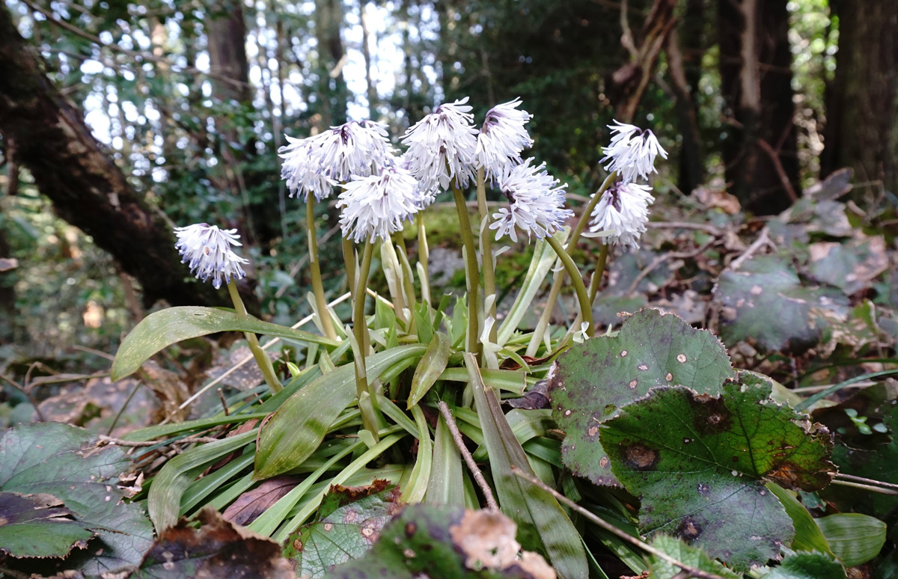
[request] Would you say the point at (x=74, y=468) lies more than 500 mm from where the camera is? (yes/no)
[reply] no
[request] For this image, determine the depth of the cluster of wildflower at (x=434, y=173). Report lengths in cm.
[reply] 22.6
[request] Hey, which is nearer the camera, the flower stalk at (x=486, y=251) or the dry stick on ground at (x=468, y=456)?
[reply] dry stick on ground
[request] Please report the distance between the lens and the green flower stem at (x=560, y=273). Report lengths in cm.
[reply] 29.6
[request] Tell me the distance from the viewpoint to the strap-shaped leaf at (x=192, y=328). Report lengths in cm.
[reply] 24.0
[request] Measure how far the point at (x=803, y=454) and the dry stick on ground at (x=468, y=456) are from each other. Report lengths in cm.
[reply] 11.9
